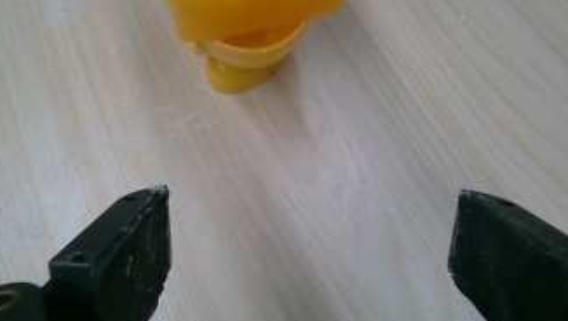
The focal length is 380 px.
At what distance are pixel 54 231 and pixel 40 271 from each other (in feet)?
0.06

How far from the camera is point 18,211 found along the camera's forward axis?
18.4 centimetres

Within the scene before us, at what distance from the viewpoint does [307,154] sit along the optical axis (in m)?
0.20

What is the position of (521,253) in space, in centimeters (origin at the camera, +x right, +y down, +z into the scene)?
(4.6, 1.8, 7.3)

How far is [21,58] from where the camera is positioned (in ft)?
0.72

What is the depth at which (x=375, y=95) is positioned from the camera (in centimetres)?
21.8

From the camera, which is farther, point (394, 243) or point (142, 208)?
point (394, 243)

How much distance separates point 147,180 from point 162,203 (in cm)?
11.3

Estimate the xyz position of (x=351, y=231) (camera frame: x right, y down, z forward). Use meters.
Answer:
(0.033, 0.035, 0.188)

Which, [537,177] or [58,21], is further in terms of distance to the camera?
[58,21]

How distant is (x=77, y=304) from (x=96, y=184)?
14.5 cm

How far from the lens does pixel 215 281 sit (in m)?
0.18

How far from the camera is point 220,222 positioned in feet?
0.61

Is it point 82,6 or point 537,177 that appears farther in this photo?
point 82,6

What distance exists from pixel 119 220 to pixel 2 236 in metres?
0.15

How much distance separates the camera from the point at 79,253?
0.06 metres

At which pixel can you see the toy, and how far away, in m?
[253, 14], 0.149 m

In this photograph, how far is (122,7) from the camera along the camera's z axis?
235 mm
